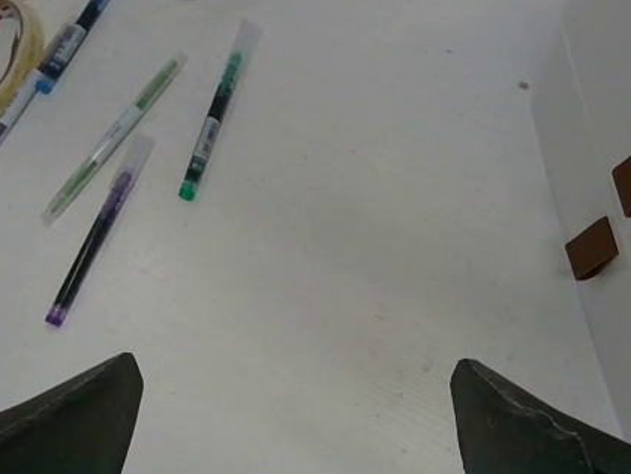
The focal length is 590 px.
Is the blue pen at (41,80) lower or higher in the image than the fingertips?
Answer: Higher.
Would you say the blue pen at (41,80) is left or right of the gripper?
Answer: Left.
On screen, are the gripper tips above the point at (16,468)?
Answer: Yes.
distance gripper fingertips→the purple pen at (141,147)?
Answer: Approx. 30.3 centimetres.
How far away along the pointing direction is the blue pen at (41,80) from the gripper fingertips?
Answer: Approx. 31.9 centimetres.
